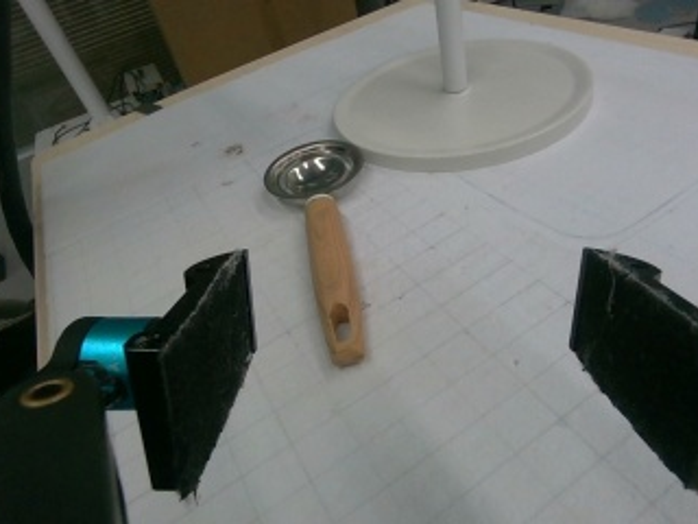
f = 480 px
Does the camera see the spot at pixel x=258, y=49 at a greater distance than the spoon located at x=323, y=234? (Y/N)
Y.
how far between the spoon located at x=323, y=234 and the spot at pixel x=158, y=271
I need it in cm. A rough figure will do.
12 cm.
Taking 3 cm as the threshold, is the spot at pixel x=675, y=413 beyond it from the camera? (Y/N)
Y.
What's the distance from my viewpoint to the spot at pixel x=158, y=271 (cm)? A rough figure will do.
32 cm.
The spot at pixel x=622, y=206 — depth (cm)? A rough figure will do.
26 cm.
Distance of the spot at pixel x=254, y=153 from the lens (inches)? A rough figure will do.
16 in.
